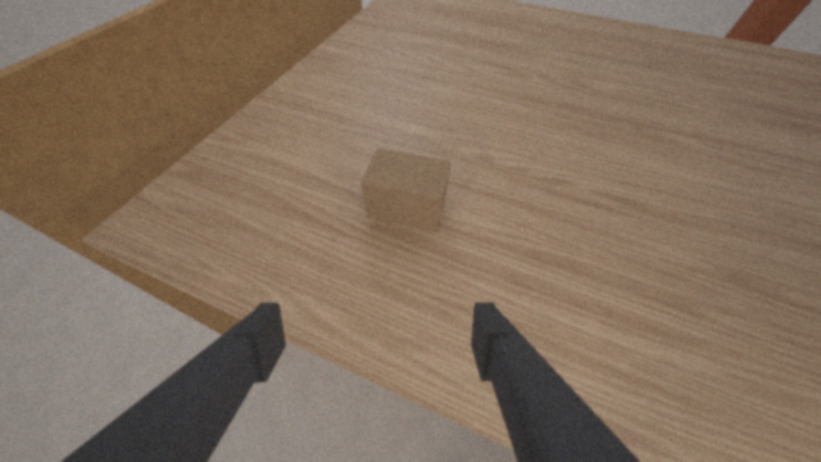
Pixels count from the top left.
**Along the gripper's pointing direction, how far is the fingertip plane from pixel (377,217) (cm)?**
Pixel (377,217): 31.6 cm.

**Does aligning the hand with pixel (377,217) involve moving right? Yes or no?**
No.

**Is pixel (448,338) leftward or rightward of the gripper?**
Going by the photo, right.

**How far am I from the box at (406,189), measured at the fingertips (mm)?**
It measures 272 mm.

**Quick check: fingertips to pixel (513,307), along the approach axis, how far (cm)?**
It's 21.9 cm.

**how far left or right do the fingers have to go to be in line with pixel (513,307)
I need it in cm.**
13.4 cm to the right.

